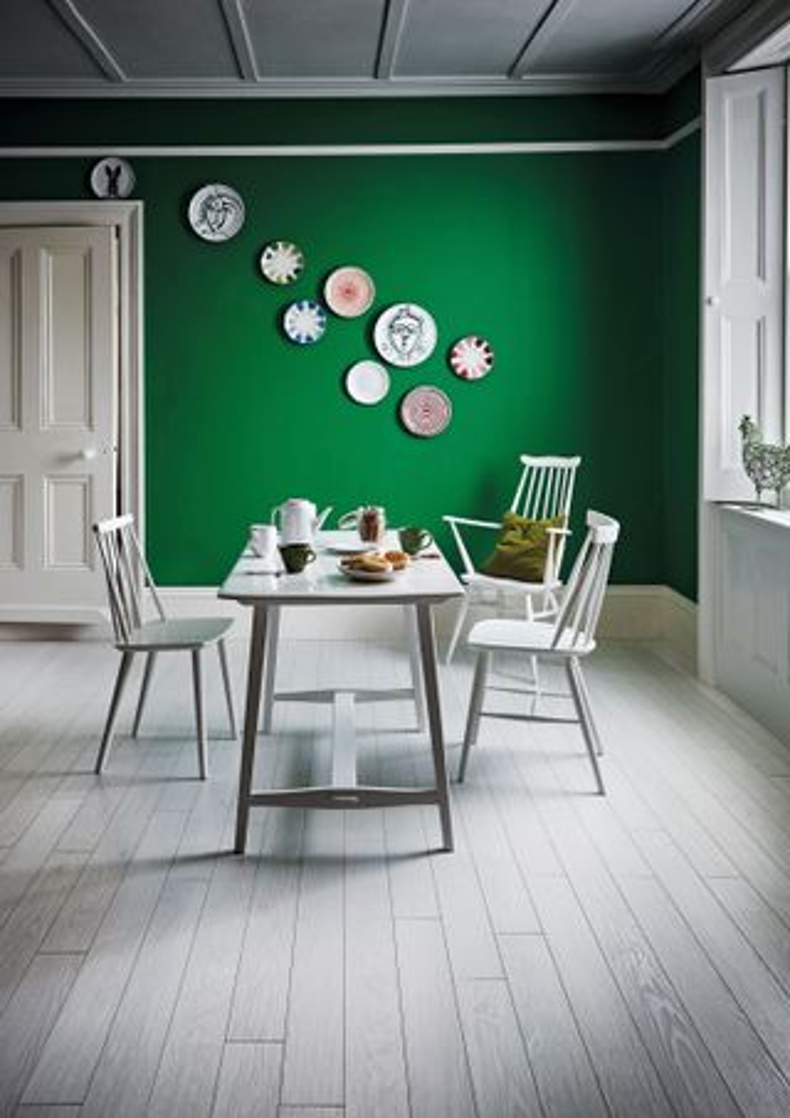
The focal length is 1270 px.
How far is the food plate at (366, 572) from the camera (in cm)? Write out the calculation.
Edge pixels: (340, 570), (401, 570)
Real span: about 17.0 cm
Apparent span = 401 - 340 = 61 px
Distance = focal length * real span / apparent span = 1270 * 17.0 / 61 = 353.9 cm
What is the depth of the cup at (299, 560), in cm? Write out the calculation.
Edge pixels: (280, 556), (316, 556)
Real span: about 10.5 cm
Apparent span = 316 - 280 = 36 px
Distance = focal length * real span / apparent span = 1270 * 10.5 / 36 = 370.4 cm
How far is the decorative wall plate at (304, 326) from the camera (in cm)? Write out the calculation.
Edge pixels: (303, 299), (303, 346)
Real span: about 24.6 cm
Apparent span = 346 - 299 = 47 px
Distance = focal length * real span / apparent span = 1270 * 24.6 / 47 = 664.7 cm
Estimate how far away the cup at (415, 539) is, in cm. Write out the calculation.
Edge pixels: (399, 541), (433, 541)
Real span: about 11.0 cm
Apparent span = 433 - 399 = 34 px
Distance = focal length * real span / apparent span = 1270 * 11.0 / 34 = 410.9 cm
